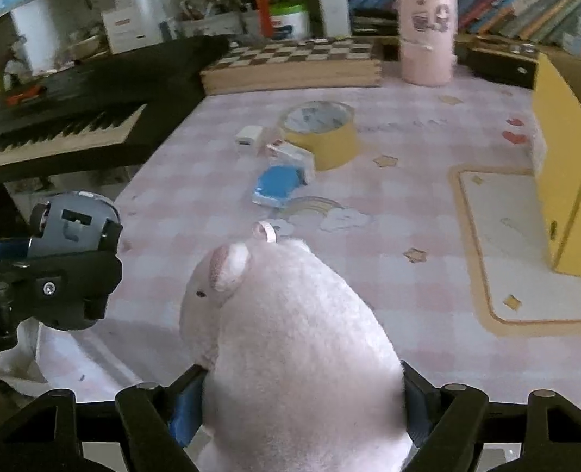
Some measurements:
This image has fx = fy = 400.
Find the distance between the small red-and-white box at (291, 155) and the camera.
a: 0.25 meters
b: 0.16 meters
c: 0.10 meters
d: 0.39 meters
d
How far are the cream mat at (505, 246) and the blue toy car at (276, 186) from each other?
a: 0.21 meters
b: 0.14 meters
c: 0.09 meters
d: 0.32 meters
a
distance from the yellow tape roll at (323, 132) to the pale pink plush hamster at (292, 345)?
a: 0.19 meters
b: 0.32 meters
b
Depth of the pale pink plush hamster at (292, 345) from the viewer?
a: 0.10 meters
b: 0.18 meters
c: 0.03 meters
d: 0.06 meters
a
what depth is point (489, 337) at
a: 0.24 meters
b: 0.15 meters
a
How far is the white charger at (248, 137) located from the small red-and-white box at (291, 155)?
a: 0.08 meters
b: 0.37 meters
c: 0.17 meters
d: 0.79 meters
a
